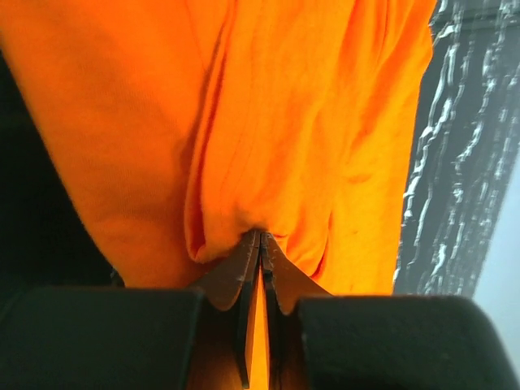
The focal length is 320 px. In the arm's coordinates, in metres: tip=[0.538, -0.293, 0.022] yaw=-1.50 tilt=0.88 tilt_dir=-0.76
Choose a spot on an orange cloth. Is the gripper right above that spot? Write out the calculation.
Orange cloth: at (199, 122)
Going straight down, the gripper lands at: (249, 235)
Error right in the image ≈ -0.025 m
Error up in the image ≈ 0.055 m
Image right, in the arm's axes = (cos(yaw), sin(yaw)) = (cos(-1.50), sin(-1.50)) = (0.071, -0.997)
Image up, in the arm's axes = (-sin(yaw), cos(yaw)) = (0.997, 0.071)
Move = error right × image right + error up × image up = -0.025 × (0.071, -0.997) + 0.055 × (0.997, 0.071) = (0.053, 0.029) m
Target = tip + move = (0.538, -0.293) + (0.053, 0.029) = (0.591, -0.264) m
Distance to move = √(0.053² + 0.029²) = 0.060 m
Lined up (within 0.02 m)? 0.060 ≥ 0.02, so no
